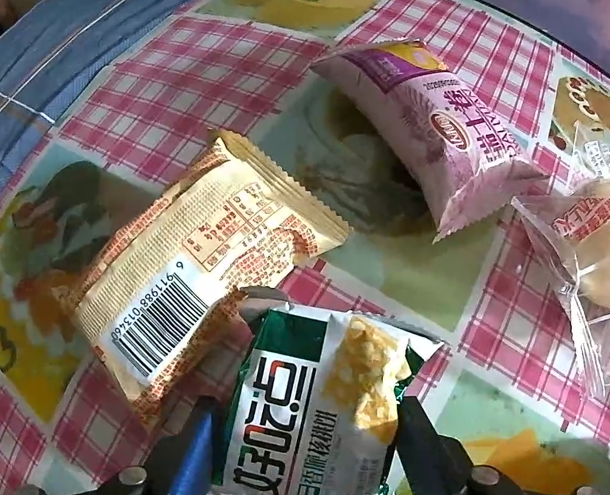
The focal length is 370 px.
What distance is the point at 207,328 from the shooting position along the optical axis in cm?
11.5

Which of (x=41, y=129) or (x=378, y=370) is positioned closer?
(x=378, y=370)

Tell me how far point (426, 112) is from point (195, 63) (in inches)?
5.70

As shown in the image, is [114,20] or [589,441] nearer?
[589,441]

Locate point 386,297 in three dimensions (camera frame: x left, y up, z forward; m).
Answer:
(-0.031, -0.019, 0.139)

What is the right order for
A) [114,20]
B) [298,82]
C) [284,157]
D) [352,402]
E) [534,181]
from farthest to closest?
[114,20], [298,82], [284,157], [534,181], [352,402]

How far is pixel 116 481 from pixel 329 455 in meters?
0.059

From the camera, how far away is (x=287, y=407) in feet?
0.326

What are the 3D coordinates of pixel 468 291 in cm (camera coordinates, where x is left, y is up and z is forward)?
(-6.5, -1.6, 13.8)

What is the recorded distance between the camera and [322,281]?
142mm

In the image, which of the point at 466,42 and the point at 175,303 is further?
the point at 466,42

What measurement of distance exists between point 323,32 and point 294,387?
0.206 meters

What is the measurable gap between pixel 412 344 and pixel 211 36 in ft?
0.726

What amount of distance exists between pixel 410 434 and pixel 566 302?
0.076m

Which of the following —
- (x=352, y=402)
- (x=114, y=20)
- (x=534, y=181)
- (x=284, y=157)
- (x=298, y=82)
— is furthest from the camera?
(x=114, y=20)

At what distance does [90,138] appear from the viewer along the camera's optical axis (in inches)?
7.24

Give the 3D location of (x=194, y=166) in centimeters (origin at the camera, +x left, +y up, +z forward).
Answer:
(3.8, 2.9, 12.3)

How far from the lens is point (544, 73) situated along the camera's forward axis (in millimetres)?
194

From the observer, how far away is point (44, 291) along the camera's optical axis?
0.483 feet

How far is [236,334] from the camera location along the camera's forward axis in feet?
0.445

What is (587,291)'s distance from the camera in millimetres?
102

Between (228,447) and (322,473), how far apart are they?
0.094ft

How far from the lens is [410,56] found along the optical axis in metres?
0.145
